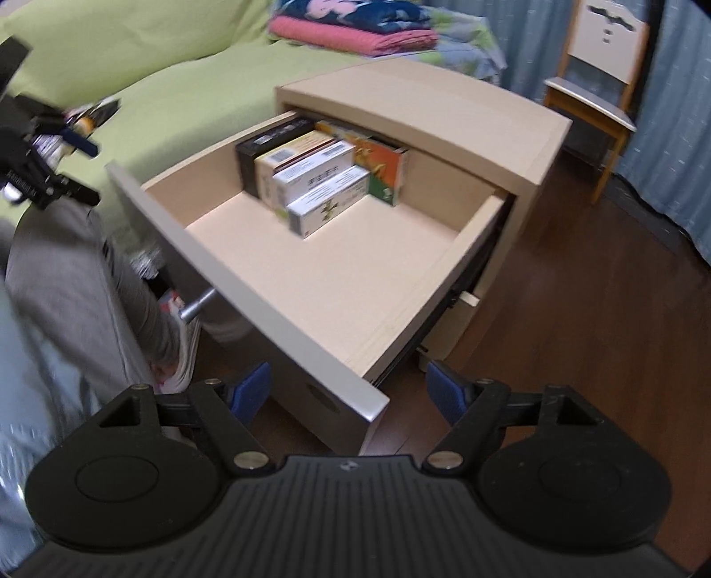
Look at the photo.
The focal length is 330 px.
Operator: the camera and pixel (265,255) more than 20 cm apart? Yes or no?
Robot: yes
